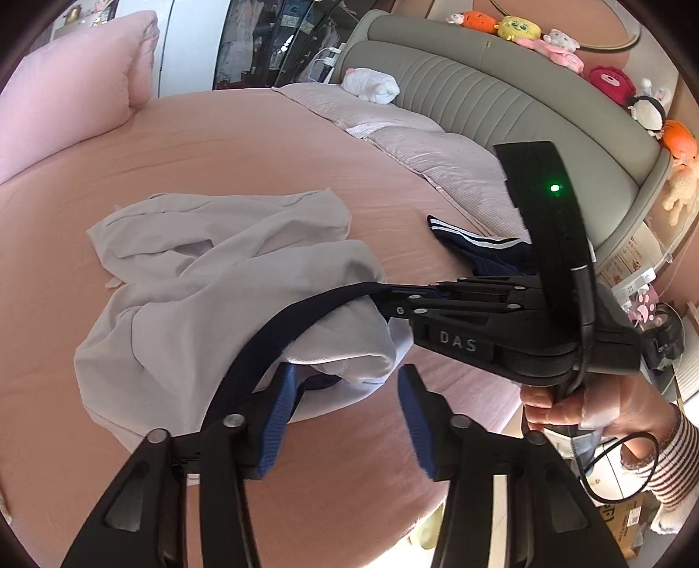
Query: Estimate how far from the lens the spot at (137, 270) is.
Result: 0.211 meters.
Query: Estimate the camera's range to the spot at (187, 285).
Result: 0.167 meters.
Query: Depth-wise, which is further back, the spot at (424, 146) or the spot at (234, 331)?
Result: The spot at (424, 146).
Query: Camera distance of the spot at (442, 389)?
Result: 0.231 meters.
